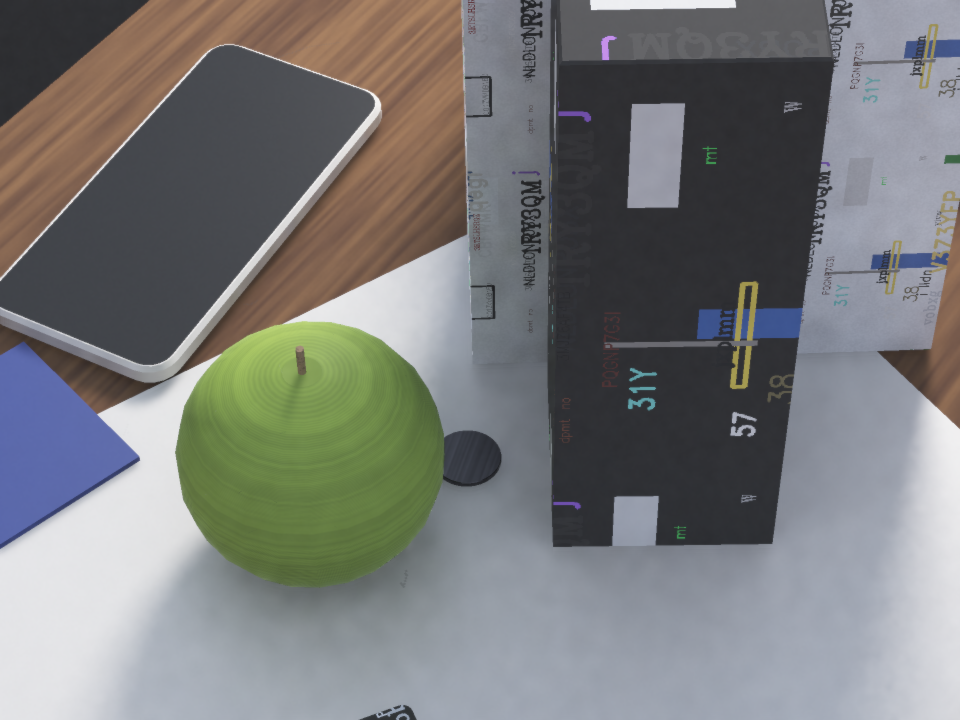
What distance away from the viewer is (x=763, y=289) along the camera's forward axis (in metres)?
0.65

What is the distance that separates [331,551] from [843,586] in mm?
162

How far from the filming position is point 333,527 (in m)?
0.69

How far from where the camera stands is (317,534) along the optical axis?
0.69 meters

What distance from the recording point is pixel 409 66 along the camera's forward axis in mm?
897

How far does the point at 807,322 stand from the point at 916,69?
11.3 cm

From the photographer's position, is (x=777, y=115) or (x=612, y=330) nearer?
(x=777, y=115)

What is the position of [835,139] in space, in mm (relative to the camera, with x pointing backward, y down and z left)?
(-721, -68, -109)

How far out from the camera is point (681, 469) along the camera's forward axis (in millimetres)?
713

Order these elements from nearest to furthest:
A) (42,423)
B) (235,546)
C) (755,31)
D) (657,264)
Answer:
(755,31)
(657,264)
(235,546)
(42,423)

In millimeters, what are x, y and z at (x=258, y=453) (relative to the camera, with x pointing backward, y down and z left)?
(-682, 27, 64)

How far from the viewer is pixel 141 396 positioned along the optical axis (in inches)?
30.98

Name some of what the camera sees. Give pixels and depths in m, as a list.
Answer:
- box (678, 261): 0.645 m

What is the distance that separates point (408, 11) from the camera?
91.8cm

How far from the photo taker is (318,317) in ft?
2.66

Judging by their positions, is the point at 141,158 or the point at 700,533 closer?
the point at 700,533

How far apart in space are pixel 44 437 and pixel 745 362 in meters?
0.24

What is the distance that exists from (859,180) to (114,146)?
0.946ft
